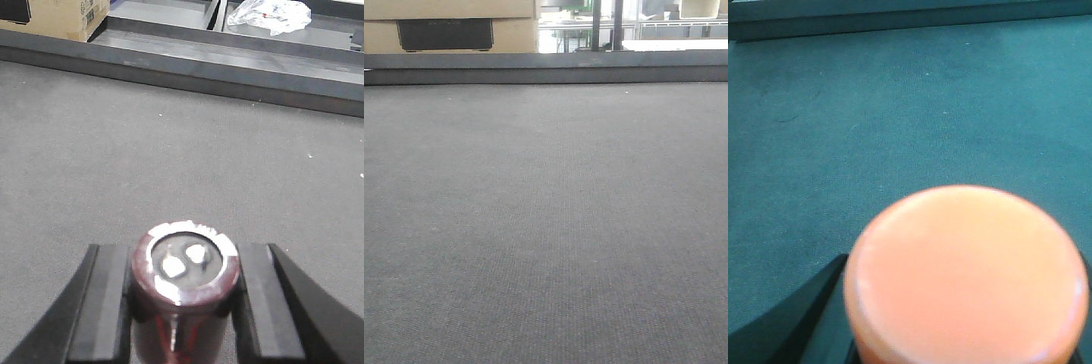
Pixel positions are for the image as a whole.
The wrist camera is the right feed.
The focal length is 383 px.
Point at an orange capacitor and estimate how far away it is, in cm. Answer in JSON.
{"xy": [966, 279], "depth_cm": 7.8}
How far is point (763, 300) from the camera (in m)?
0.41
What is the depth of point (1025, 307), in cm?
7.3
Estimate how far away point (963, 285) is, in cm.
7.6
